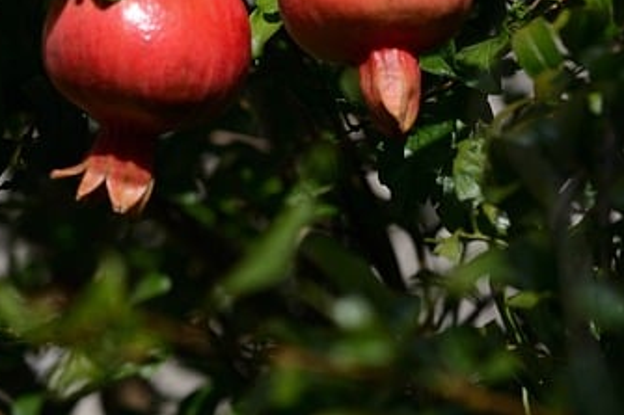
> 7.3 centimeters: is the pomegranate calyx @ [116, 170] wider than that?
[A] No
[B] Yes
[A]
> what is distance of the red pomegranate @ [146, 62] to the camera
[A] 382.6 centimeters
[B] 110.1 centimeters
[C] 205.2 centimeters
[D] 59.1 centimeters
[B]
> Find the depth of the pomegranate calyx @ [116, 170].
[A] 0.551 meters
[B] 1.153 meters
[B]
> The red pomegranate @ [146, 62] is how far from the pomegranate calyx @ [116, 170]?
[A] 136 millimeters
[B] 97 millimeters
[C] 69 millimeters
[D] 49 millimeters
[C]
